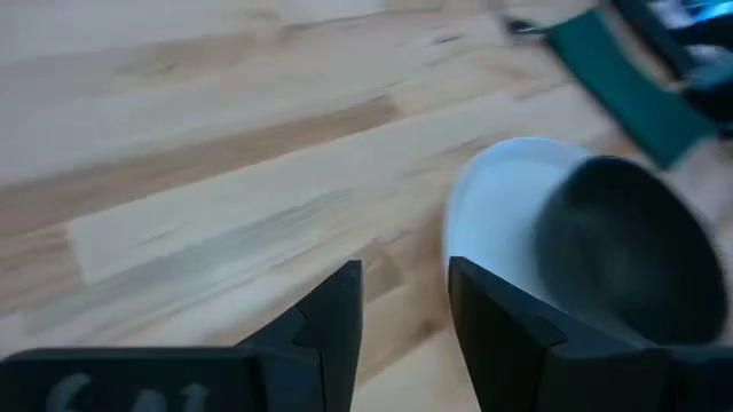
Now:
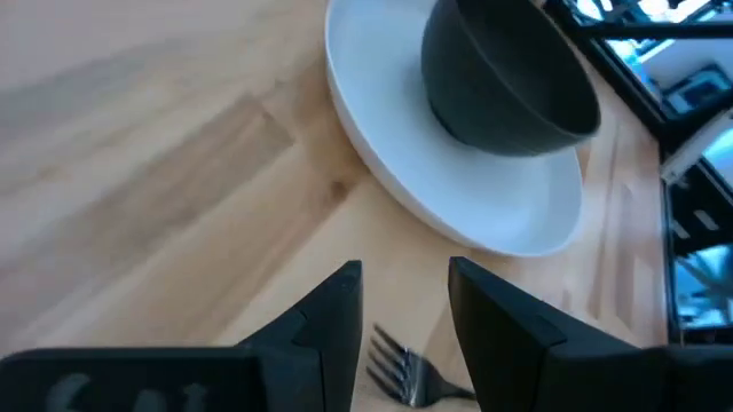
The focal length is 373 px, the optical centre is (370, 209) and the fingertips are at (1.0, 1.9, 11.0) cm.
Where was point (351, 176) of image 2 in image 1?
[442, 319]
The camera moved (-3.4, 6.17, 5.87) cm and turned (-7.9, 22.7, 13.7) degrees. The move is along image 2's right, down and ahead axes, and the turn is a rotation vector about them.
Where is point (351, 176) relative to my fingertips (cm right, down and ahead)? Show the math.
Same point in image 1: (442, 319)
Lens distortion: small
Corrected for the turn = (442, 319) rotated by (7.9, -22.7, -13.7) degrees = (311, 262)
Disparity in y = 262 − 176 = 86 px
Pixels from centre = 262 − 209 = 53 px
Depth = (focal length × move down − pixels from centre × move ahead) / disparity = (373 × 6.17 − 53 × 5.87) / 86 = (2301.41 − 311.11) / 86 = 1990.3 / 86 = 23.1 cm
Right of the camera = (x − centre x) × depth / focal length = (351 − 370) × 23.1 / 373 = -1.2 cm
Down from the camera = (y − centre y) × depth / focal length = (176 − 209) × 23.1 / 373 = -2.0 cm
Offset = (right, down, depth) − fingertips = (-1.2, -2.0, 23.1) − (1.0, 1.9, 11.0) = (-2.2, -3.9, 12.1) cm
Between the fingers? no
